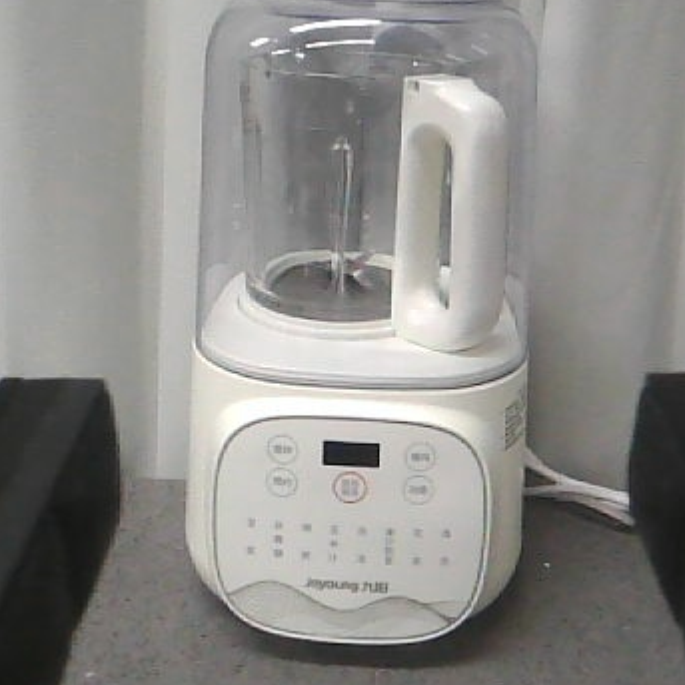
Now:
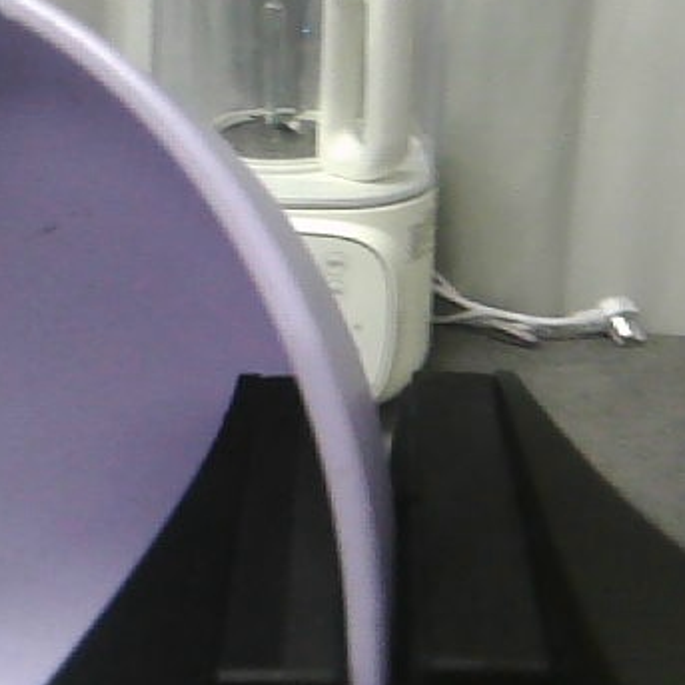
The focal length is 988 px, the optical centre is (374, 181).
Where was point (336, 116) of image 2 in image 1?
[413, 272]
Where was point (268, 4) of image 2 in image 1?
[334, 146]
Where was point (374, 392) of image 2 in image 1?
[464, 611]
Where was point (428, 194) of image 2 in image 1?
[522, 366]
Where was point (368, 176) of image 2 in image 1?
[453, 346]
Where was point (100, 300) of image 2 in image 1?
out of view
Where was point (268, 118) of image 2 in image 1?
[330, 266]
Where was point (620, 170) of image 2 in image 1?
out of view
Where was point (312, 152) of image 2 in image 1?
[384, 313]
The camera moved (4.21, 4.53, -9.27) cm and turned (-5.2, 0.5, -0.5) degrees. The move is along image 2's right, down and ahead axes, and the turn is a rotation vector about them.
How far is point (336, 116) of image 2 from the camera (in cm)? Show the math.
Same point in image 1: (413, 272)
Lens distortion: small
Without the rotation = (413, 272) rotated by (5.2, -0.5, 0.5) degrees = (404, 182)
Disparity in x = 404 - 336 = 68 px
Pixels from centre = 404 - 374 = 30 px
Depth = (focal length * move right - pixels from centre * move ahead) / disparity = (988 * 4.21 - 30 * (-9.27)) / 68 = (4159.48 - (-278.1)) / 68 = 4437.58 / 68 = 65.3 cm
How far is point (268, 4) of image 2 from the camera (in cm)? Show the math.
Same point in image 1: (334, 146)
Lens distortion: small
Without the rotation = (334, 146) rotated by (5.2, -0.5, 0.5) degrees = (326, 55)
Disparity in x = 326 - 268 = 58 px
Pixels from centre = 326 - 374 = -48 px
Depth = (focal length * move right - pixels from centre * move ahead) / disparity = (988 * 4.21 - (-48) * (-9.27)) / 58 = (4159.48 - 444.96) / 58 = 3714.52 / 58 = 64.0 cm
